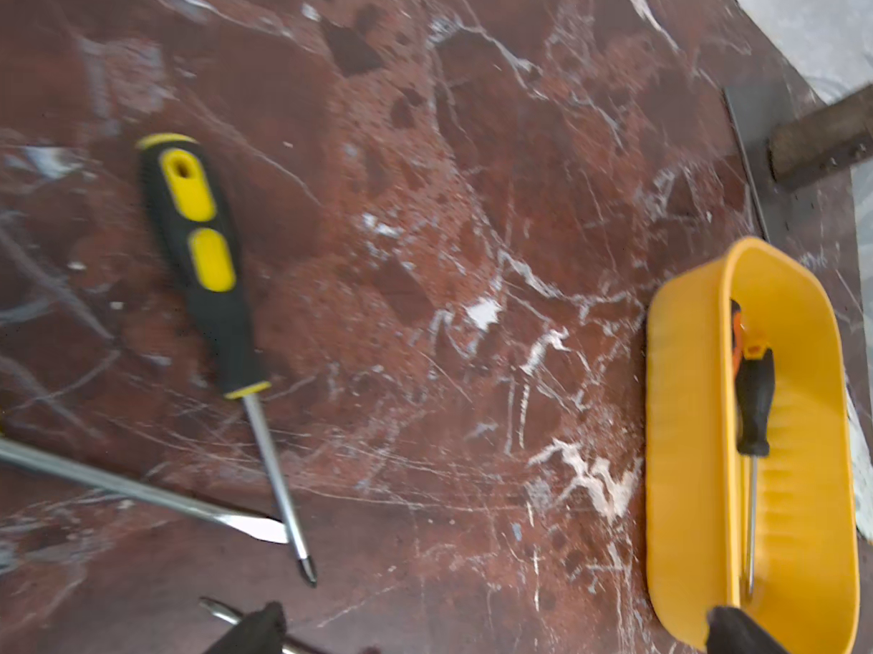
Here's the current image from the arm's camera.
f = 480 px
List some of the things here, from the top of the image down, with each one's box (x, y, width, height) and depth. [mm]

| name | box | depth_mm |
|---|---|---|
| black and yellow screwdriver | [138, 134, 179, 452] | 156 |
| black and yellow screwdriver | [730, 301, 46, 298] | 375 |

